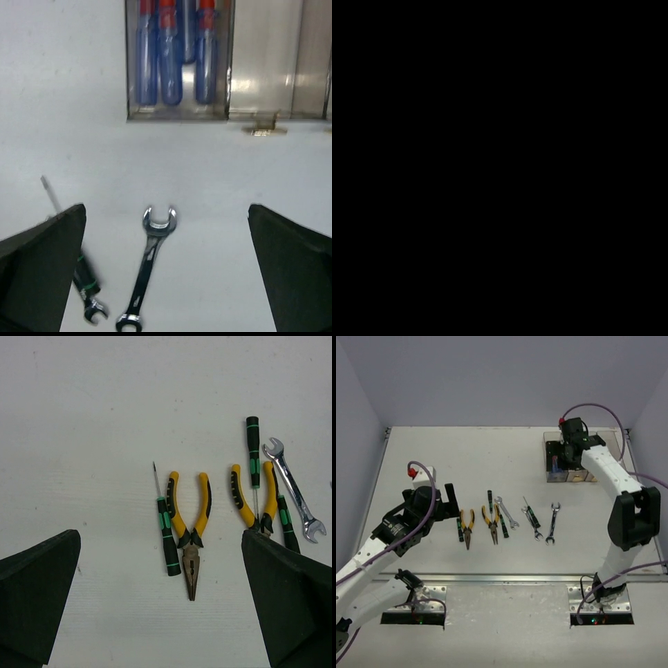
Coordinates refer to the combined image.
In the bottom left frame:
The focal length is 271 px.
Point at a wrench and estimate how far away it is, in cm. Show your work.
Position in the image: (293, 492)
Edge pixels: (272, 448), (315, 532)
Size in the image = √((315 - 272)² + (532 - 448)²) = 94 px
True size ≈ 12.9 cm
Depth = focal length · true size / size in the image = 271 · 12.9 / 94 = 37.2 cm
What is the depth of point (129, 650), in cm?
31.8
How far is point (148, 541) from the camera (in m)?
0.335
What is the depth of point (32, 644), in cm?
10.0
